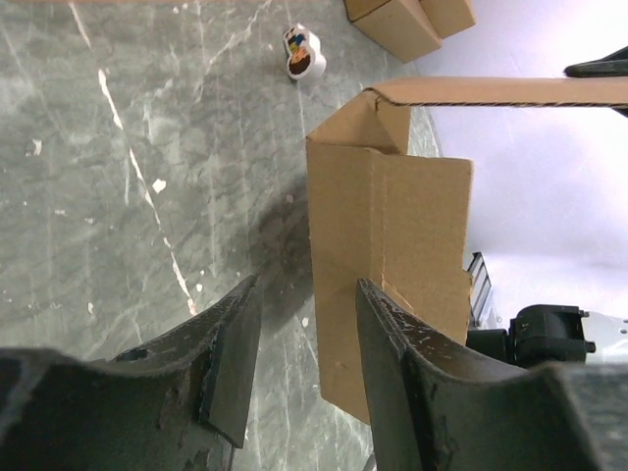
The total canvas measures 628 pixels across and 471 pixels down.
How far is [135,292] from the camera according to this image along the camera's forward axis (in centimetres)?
18.6

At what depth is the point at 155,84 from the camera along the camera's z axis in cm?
21.9

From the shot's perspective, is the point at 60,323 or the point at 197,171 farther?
the point at 197,171

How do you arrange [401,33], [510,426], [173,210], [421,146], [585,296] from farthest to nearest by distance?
[585,296]
[421,146]
[401,33]
[173,210]
[510,426]

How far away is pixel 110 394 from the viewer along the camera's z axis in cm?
4.3

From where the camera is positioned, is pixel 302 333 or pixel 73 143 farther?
pixel 302 333

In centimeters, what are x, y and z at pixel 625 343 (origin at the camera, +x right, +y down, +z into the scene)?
(33.0, 11.2, 40.1)

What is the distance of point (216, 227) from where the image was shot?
23.5 centimetres

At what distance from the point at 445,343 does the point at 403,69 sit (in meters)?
0.60

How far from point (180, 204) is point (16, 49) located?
9.7cm

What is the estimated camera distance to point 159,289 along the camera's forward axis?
19.6cm

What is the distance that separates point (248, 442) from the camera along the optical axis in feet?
0.73

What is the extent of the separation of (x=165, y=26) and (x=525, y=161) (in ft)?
2.10

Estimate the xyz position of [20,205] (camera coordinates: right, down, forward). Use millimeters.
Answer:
(-119, -13, 154)

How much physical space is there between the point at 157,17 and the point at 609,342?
1.673 ft

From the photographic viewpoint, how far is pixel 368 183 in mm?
152

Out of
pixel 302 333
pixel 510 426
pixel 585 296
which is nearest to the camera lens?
pixel 510 426

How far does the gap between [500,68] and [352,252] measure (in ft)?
2.12

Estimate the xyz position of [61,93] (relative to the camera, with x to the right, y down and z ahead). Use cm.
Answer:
(-11.6, -6.7, 17.6)

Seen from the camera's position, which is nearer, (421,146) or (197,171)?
(197,171)

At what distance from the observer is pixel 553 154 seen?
647 millimetres

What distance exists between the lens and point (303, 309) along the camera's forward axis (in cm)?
28.5

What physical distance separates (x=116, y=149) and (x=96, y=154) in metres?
0.01
